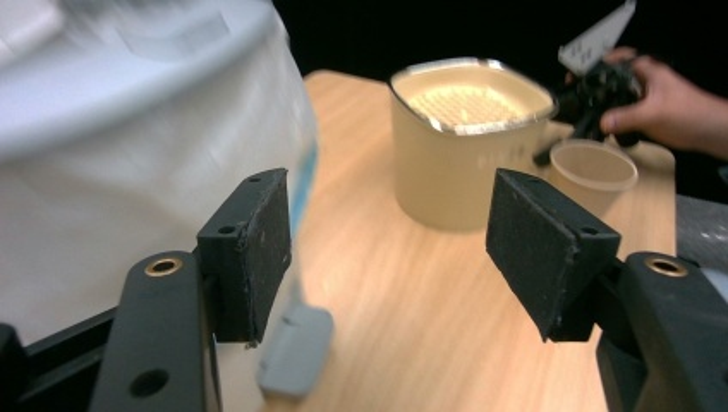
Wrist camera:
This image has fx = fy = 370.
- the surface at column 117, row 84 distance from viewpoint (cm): 10.6
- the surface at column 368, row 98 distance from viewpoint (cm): 64.6
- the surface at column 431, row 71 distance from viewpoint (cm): 41.7
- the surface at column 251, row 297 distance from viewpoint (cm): 7.8
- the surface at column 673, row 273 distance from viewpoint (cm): 6.7
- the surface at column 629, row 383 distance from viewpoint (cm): 6.3
